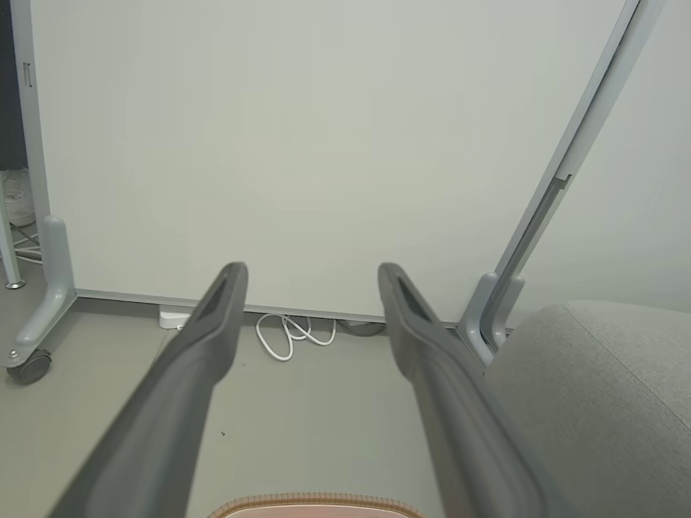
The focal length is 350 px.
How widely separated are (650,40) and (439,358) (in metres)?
0.923

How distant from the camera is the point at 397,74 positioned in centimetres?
61.6

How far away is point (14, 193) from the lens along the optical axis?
3.261ft

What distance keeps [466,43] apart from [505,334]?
764 millimetres

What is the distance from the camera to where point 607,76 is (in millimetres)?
690

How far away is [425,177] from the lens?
728mm

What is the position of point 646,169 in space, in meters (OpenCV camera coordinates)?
(0.680, -0.203, 0.804)

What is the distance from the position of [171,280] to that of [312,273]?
31.2 centimetres

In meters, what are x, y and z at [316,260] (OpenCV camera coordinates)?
(-0.066, 0.002, 0.787)

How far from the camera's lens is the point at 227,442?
2.016 feet

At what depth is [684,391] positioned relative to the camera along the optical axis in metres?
0.444

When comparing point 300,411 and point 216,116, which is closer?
point 216,116

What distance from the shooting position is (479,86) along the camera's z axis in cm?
65.2

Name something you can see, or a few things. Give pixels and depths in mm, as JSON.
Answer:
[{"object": "basket", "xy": [315, 501], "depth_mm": 426}, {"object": "seat", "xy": [643, 403], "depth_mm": 451}]

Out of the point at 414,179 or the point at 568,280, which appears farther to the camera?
the point at 568,280

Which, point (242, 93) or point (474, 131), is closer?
point (242, 93)

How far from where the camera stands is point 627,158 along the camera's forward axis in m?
0.782

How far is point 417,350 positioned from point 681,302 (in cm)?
140.3
